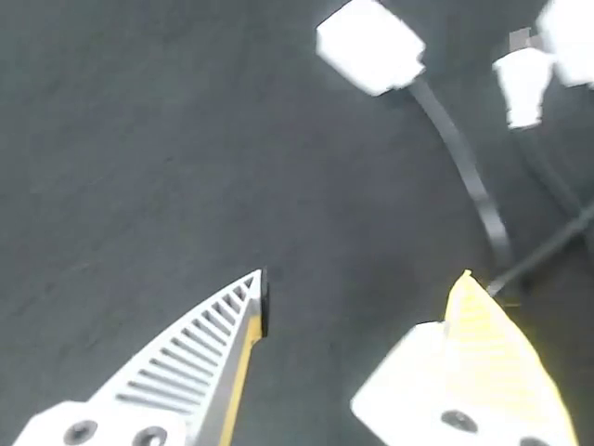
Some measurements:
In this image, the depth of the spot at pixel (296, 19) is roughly 0.254 metres.
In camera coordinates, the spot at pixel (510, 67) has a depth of 0.224 metres.
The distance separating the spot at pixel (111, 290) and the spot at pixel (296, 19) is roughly 0.185 metres.
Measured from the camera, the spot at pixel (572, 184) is 0.215 metres away.
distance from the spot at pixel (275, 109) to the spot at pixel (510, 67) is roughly 0.127 metres
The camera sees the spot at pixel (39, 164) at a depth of 0.234 metres.
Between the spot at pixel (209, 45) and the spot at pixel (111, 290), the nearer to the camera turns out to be the spot at pixel (111, 290).
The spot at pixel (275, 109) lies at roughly 0.237 metres from the camera.
